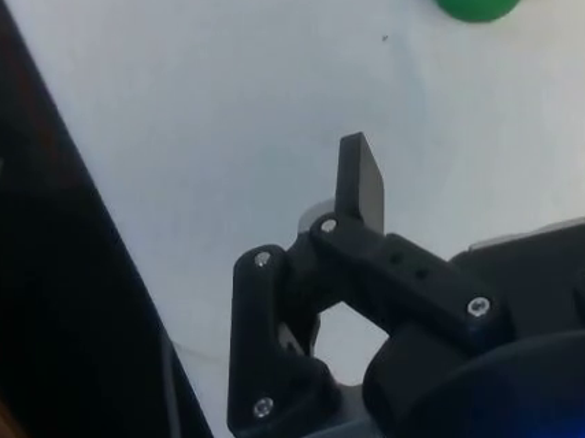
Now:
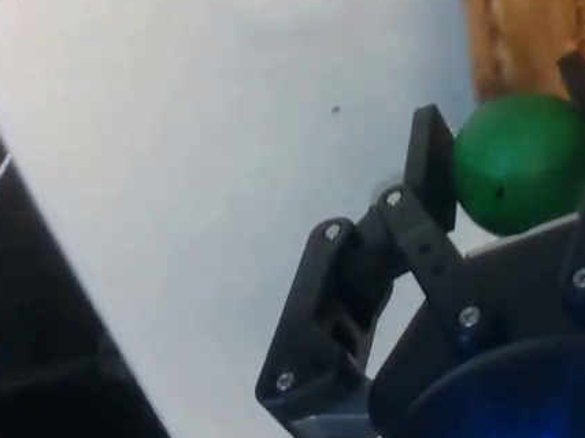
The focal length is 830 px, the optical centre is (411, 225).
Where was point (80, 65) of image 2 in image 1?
out of view
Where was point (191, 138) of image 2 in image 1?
out of view
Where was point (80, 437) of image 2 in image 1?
out of view
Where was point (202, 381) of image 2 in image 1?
[93, 7]
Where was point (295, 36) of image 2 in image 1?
out of view
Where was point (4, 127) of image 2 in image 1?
out of view
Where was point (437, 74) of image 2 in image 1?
out of view
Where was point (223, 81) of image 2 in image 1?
out of view
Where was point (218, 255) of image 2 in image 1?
out of view
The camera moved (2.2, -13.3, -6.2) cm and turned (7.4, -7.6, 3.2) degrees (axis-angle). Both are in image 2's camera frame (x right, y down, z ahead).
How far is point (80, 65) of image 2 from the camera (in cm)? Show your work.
Same point in image 1: out of view, so can't triangulate
Depth by eye ~ 36.5 cm
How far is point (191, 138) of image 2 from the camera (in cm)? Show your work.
Same point in image 1: out of view, so can't triangulate
Depth by eye ~ 38.0 cm
